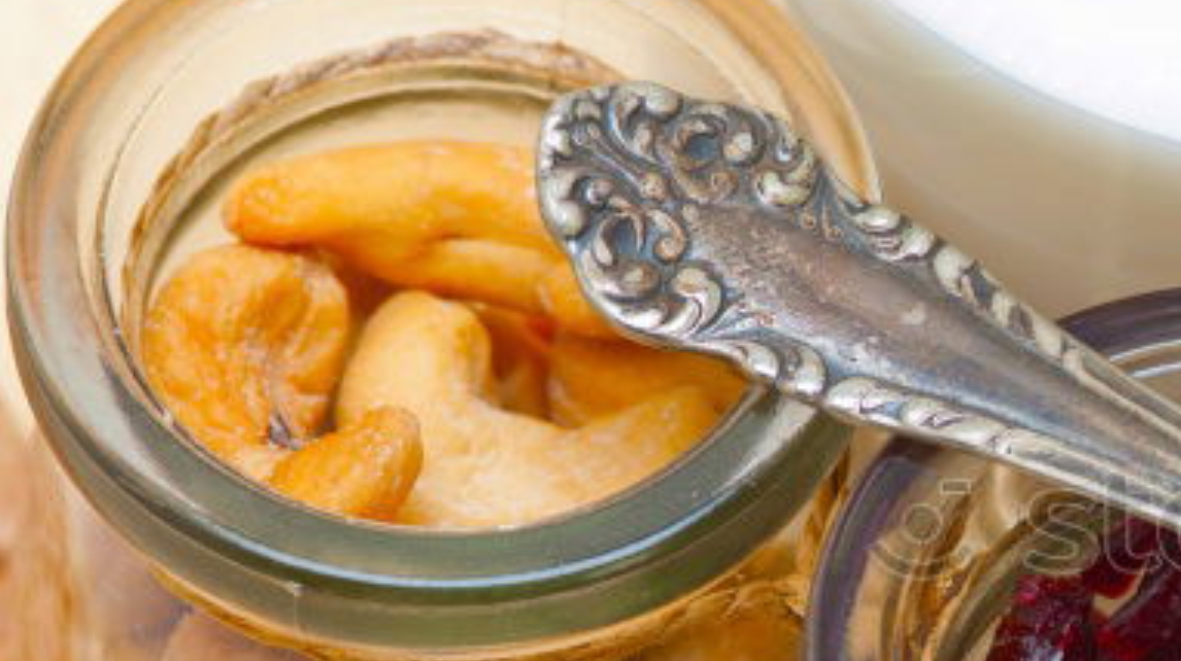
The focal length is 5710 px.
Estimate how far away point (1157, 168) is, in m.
0.361
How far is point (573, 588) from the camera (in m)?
0.339
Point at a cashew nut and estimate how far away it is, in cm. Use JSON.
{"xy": [422, 220], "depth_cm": 36.5}
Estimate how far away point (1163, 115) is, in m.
0.356
